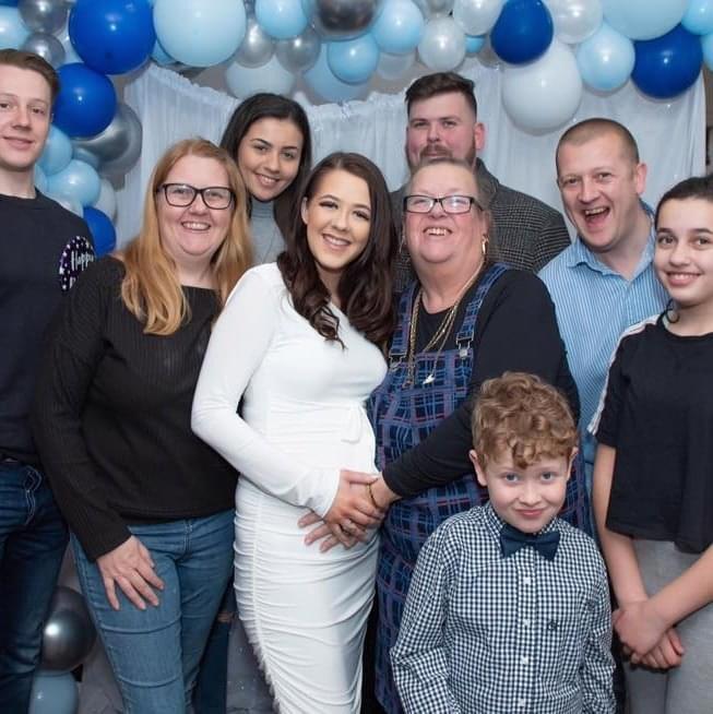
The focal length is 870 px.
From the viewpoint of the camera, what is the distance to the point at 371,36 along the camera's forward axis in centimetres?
329

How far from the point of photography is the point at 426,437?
6.17 ft

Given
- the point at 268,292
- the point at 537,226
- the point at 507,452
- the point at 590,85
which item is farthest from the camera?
the point at 590,85

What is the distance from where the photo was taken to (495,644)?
1.65 m

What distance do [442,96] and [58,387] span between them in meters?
1.80

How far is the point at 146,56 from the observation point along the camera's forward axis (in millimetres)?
3102

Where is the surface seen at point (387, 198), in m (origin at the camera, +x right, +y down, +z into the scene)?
(0.07, -0.37, 2.04)

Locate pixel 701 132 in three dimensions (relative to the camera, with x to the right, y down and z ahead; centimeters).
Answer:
(139, -90, 352)

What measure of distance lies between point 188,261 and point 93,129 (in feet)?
4.25

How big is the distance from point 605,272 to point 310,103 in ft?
7.17

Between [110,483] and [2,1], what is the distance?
1875 millimetres

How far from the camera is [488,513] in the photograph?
1.73 metres

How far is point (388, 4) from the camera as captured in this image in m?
3.20

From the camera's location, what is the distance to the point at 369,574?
6.68ft

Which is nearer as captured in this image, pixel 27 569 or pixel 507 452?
pixel 507 452

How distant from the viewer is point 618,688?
7.07 feet

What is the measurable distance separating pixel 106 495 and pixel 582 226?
143 cm

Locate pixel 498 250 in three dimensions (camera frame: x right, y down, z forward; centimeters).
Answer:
(43, -32, 265)

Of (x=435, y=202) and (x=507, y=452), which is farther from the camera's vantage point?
(x=435, y=202)

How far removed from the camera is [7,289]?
2033 millimetres

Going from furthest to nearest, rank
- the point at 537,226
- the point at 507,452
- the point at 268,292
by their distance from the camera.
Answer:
the point at 537,226
the point at 268,292
the point at 507,452

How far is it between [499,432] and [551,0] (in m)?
2.15

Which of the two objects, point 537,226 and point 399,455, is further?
point 537,226
